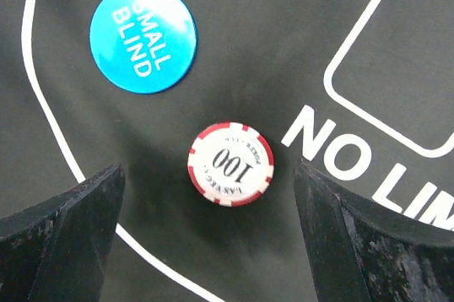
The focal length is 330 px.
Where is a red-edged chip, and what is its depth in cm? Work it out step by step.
Location: (229, 159)
Edges: (188, 164), (273, 164)
Size in pixels = 273 - 188 = 85 px
Actual size ~ 4.0 cm
Distance from the camera = focal length * actual size / size in pixels = 330 * 4.0 / 85 = 15.5 cm
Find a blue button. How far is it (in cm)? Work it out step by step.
Location: (143, 32)
Edges: (89, 37), (196, 37)
Size in pixels = 196 - 89 = 107 px
Actual size ~ 5.0 cm
Distance from the camera = focal length * actual size / size in pixels = 330 * 5.0 / 107 = 15.4 cm
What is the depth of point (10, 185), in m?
0.17
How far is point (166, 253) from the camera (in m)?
0.17
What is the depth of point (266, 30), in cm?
15.3
